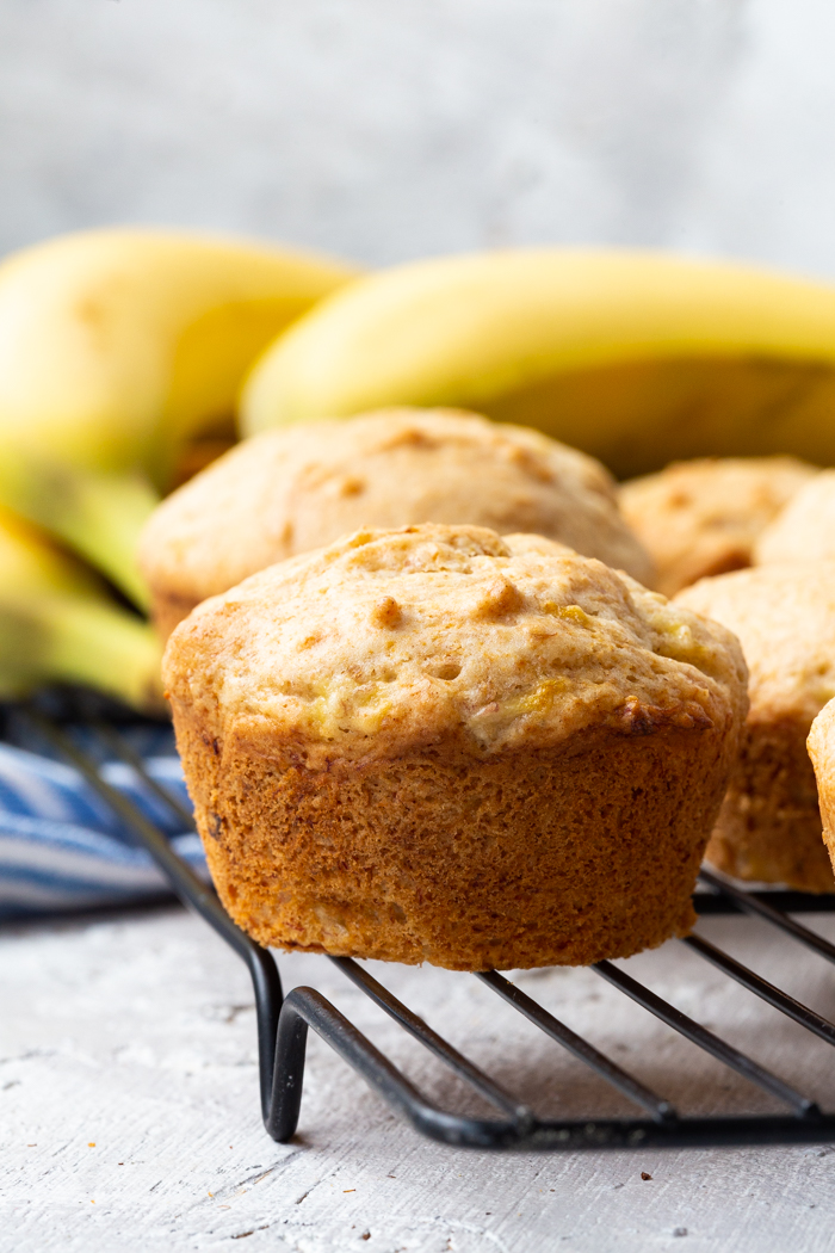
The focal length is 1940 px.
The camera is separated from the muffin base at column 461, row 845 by 245mm.
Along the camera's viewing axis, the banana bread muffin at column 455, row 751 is 238mm out.
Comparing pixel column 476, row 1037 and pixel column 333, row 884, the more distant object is pixel column 476, row 1037.
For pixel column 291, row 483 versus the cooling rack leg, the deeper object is pixel column 291, row 483.
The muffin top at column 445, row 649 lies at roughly 242mm from the camera.
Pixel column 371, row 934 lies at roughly 252mm from the camera.
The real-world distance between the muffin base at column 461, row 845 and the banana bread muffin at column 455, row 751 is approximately 14mm.
